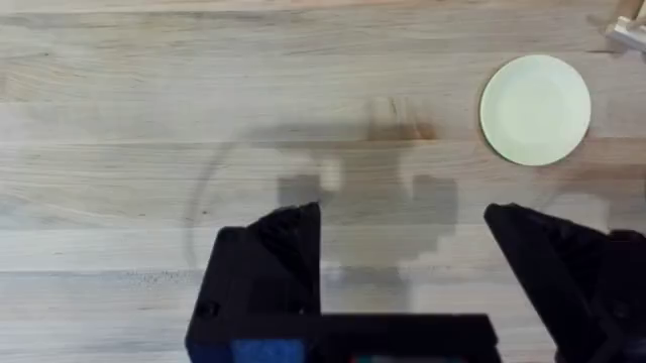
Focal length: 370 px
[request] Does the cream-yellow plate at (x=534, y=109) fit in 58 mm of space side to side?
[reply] Nope.
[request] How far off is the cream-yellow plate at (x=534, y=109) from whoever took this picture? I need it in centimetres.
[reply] 38.7 cm.
